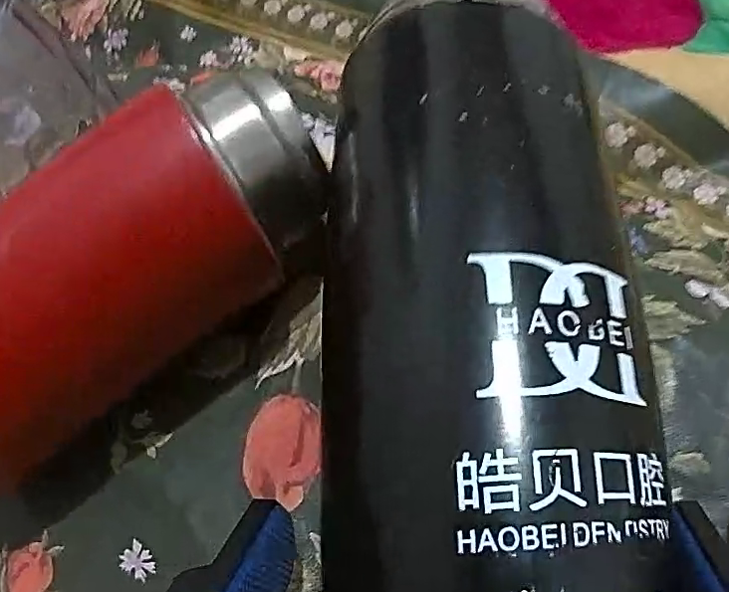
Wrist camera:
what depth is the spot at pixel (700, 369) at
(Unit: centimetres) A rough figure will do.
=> 13
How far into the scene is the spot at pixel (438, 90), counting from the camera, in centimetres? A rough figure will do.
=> 11
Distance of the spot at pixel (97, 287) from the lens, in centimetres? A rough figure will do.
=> 12
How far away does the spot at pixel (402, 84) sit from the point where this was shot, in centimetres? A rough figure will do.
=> 12
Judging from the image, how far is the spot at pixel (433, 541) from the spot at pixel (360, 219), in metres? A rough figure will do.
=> 0.06
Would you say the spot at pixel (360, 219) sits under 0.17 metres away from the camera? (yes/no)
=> yes
